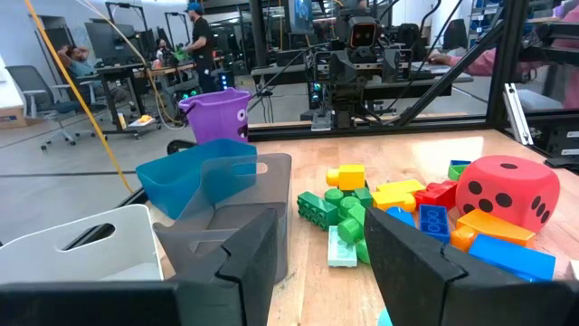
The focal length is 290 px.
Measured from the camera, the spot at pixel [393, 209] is 36 centimeters away.
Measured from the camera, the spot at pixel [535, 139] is 69 centimeters away.
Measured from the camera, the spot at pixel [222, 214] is 45 centimeters away.
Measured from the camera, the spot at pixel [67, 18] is 399 centimeters away.
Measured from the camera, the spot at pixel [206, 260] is 7 centimeters away.
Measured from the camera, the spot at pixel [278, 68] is 113 centimeters away.
